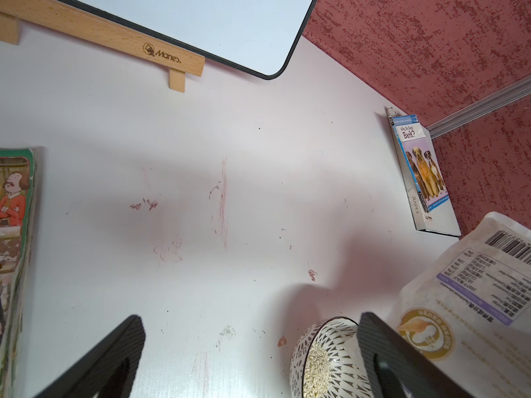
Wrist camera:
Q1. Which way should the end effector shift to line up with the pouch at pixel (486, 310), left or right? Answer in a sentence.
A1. The pouch at pixel (486, 310) is positioned to the gripper's right.

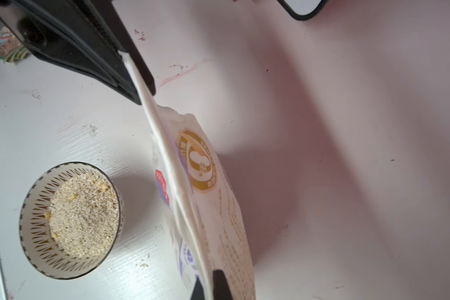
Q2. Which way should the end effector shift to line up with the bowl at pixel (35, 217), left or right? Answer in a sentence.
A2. The bowl at pixel (35, 217) is positioned to the gripper's left.

